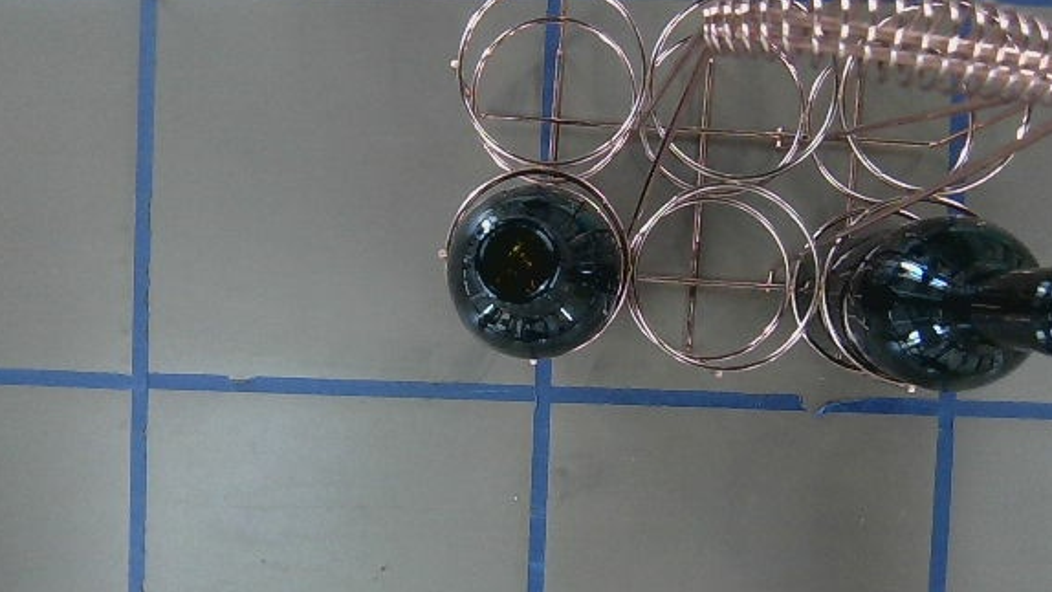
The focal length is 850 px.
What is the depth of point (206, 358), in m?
0.513
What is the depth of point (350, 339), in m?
0.509
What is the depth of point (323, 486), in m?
0.513
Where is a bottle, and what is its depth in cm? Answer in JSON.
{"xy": [942, 303], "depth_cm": 31.7}
